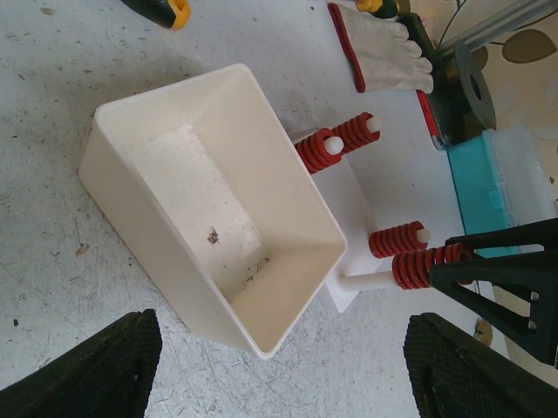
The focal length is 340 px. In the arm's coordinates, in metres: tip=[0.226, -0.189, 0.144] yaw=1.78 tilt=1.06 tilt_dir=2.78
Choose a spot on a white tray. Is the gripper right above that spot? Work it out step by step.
White tray: pixel (174, 87)
Going straight down, the gripper lands at: (118, 340)
Offset right in the picture: about -0.017 m (measured parallel to the ground, though from here the point appears right of the landing spot)
Offset up in the picture: about 0.120 m
Picture right, in the arm's axes = (cos(yaw), sin(yaw)) = (cos(1.78), sin(1.78)) = (-0.208, 0.978)
Picture up, in the arm's axes = (-sin(yaw), cos(yaw)) = (-0.978, -0.208)
Move = offset right * picture right + offset up * picture up = -0.017 * (-0.208, 0.978) + 0.120 * (-0.978, -0.208) = (-0.114, -0.042) m
Goal = tip + move = (0.226, -0.189) + (-0.114, -0.042) = (0.112, -0.231) m
Distance to move = sqrt((-0.114)^2 + (-0.042)^2) = 0.121 m
Lined up (within 0.02 m)? 0.121 >= 0.02, so no
